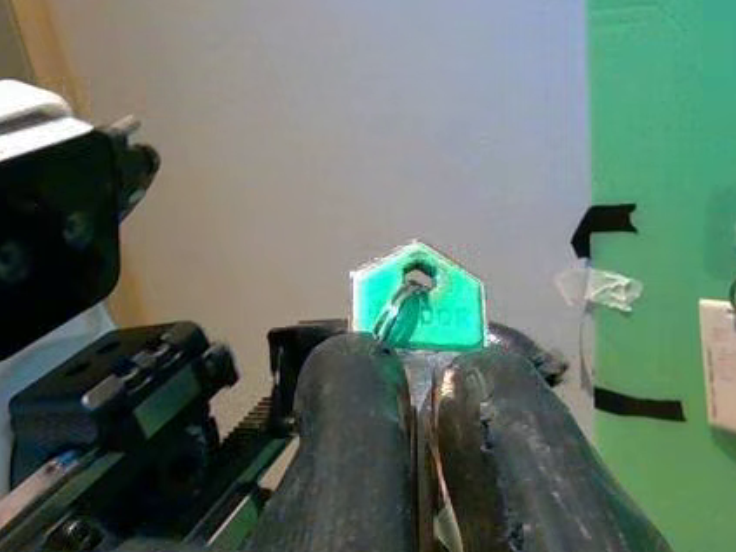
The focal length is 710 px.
(1) How far is point x=653, y=443 from the green tag seen at x=418, y=295? (in cm) Leave out the unit.
Solution: 36.6
(2) Estimate how far from the lens the green tag seen at x=418, y=295 is. (in cm) Leave out the unit.
Solution: 11.0
(3) Depth estimate for point x=300, y=21, please. (in cm) Leave out the unit.
Solution: 53.3
(4) Estimate the camera's range to point x=653, y=443. (in cm) Leave out the unit.
Solution: 42.3
(5) At what distance from the camera does point x=397, y=30 appear? (in cm) Leave out the unit.
Solution: 46.8
(6) Need to know if point x=576, y=343 is further from the camera than point x=374, y=159.
Solution: No.
(7) How far away does point x=580, y=305 sit from the point where this was shot? (in cm) Leave out the unit.
Solution: 43.0
(8) From the camera, how far is point x=555, y=89? (in cm) Leave out the unit.
Solution: 39.8
